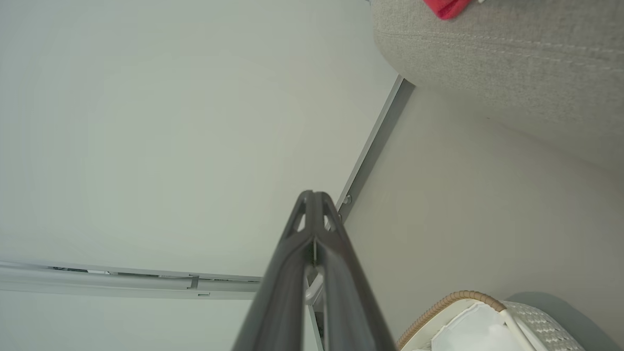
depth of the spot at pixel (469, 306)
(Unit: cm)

36.6 centimeters

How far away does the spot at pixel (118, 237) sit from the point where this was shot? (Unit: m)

0.759 meters

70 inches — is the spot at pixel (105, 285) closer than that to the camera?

Yes

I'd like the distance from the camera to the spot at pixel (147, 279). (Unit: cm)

80.8 centimeters

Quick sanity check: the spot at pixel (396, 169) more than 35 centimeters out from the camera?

Yes

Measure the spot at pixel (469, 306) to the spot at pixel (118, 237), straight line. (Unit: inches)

35.6 inches

